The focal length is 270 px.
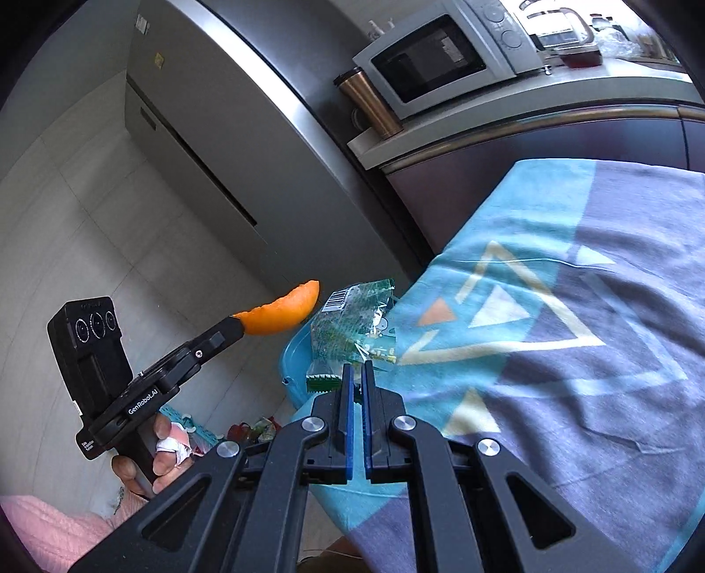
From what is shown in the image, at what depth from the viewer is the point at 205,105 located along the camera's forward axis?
1.736ft

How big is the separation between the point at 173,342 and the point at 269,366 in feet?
1.831

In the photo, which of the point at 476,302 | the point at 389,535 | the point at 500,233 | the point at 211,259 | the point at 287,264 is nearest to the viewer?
the point at 389,535

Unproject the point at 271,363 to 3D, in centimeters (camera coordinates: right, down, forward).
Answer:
(-47.1, 33.2, 147.0)

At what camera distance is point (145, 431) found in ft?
0.473

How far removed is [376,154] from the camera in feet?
1.860

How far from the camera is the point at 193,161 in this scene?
0.789 meters

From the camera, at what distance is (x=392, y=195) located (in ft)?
2.276

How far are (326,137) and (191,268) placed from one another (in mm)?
990

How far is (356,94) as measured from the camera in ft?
1.643

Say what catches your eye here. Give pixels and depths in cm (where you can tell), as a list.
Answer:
- clear green-edged plastic wrapper (352, 327)
- bin (292, 358): 45.2 cm
- steel fridge (212, 146): 67.1 cm

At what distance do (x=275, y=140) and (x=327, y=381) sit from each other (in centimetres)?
64.0

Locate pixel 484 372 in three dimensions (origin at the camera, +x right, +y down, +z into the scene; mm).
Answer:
(84, 44, 158)

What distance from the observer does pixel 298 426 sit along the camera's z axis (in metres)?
0.077

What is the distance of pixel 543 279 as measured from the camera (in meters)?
0.170

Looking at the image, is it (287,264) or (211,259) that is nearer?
(287,264)

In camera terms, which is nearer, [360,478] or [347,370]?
[347,370]

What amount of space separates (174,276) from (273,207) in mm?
717
